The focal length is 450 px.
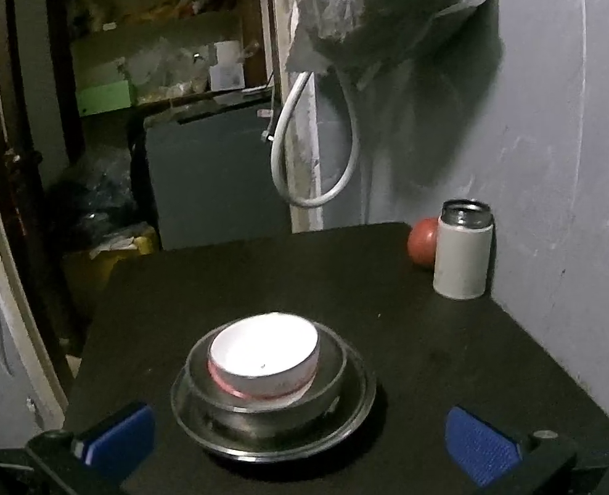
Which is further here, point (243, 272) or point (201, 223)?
point (201, 223)

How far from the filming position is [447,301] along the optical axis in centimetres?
52.2

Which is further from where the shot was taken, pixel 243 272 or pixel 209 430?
pixel 243 272

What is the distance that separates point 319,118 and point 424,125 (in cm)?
31.7

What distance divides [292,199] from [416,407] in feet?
1.81

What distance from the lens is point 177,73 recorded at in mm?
1966

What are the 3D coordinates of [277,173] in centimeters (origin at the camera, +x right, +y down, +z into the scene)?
(-4.9, -13.3, 81.8)

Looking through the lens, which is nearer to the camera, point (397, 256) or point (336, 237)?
point (397, 256)

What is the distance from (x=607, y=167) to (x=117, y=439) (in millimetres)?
389

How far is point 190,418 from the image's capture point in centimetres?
33.1

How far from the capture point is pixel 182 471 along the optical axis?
1.025 ft

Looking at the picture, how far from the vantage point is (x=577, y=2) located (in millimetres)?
304

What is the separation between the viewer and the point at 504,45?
426 mm

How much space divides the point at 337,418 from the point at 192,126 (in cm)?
105.8

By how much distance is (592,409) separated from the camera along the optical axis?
0.34 meters

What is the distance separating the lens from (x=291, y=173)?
0.99 metres

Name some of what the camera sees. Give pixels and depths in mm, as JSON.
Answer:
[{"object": "round red fruit", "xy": [421, 241], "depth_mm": 576}, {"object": "steel bowl", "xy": [331, 380], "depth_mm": 326}, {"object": "white hose", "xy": [278, 155], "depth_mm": 805}, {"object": "white cylindrical flask", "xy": [463, 251], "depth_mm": 502}, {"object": "white bowl", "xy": [264, 355], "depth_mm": 333}]

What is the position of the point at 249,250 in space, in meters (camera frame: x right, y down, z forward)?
(-0.083, 0.004, 0.691)
